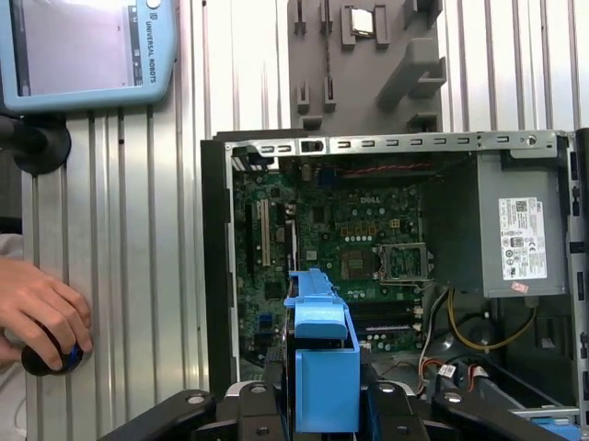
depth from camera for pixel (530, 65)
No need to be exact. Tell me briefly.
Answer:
About 0.51 m.
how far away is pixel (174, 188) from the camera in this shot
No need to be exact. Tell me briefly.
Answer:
I'd estimate 0.50 m.
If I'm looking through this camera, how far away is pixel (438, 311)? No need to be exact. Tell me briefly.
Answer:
0.49 m or so.
